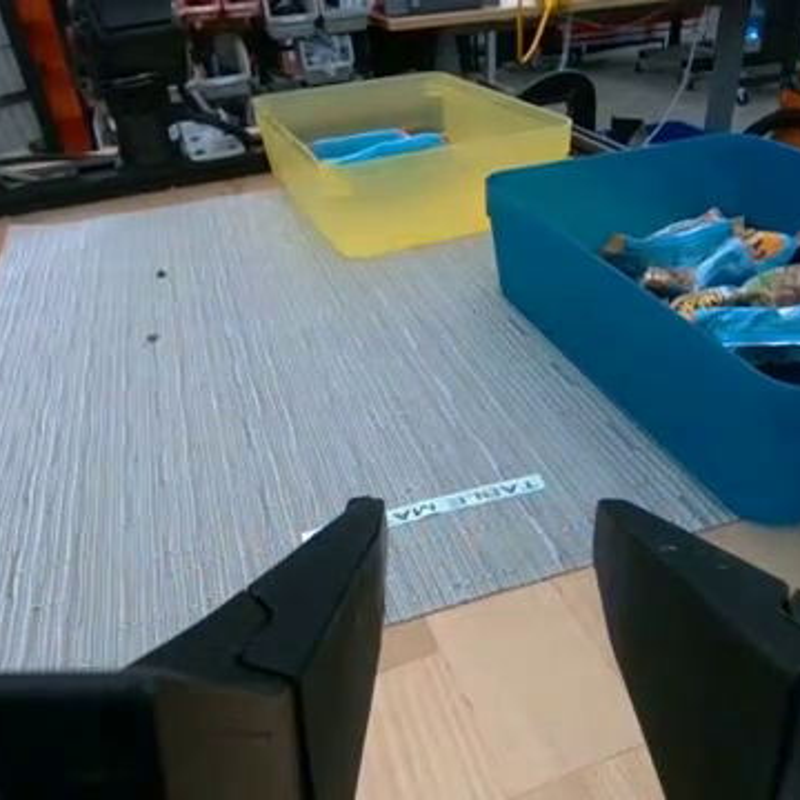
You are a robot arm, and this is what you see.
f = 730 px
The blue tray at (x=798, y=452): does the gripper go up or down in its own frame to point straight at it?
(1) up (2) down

2

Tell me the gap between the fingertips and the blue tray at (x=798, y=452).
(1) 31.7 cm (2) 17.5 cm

2

